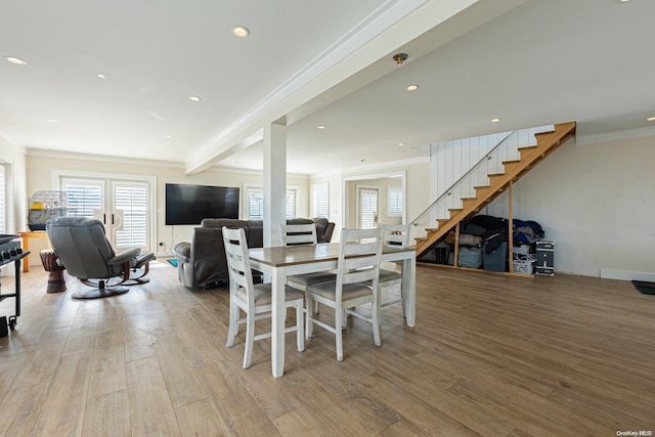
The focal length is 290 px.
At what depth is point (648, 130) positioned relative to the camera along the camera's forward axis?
4.73m

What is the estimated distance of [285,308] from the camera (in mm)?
2105

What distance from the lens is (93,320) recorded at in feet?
9.93

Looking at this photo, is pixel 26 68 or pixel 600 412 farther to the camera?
pixel 26 68

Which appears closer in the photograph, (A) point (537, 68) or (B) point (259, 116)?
(A) point (537, 68)

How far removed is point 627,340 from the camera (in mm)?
2588

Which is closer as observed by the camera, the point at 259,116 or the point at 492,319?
the point at 492,319

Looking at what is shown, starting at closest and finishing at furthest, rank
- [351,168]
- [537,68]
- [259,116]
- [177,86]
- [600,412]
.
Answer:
[600,412], [537,68], [177,86], [259,116], [351,168]

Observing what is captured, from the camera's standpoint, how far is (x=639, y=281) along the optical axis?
15.5 feet

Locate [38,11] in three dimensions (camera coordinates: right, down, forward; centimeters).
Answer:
(-205, -147, 207)

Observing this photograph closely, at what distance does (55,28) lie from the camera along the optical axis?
225 centimetres

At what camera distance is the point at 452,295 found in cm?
404

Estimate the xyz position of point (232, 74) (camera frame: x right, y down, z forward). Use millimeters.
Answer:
(-981, -1495, 3016)

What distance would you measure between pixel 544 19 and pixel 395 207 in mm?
8515

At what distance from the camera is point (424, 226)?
7066mm

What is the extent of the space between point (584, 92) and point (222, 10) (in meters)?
3.89

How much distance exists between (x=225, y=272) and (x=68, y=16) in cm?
312

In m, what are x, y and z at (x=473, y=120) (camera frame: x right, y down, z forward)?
(2.16, -1.46, 4.32)

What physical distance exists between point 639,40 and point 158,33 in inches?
151

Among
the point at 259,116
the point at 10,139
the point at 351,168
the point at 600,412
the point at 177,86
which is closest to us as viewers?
the point at 600,412

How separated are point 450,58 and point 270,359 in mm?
2980

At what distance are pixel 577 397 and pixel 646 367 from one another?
87 cm

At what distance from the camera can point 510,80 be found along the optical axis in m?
3.03
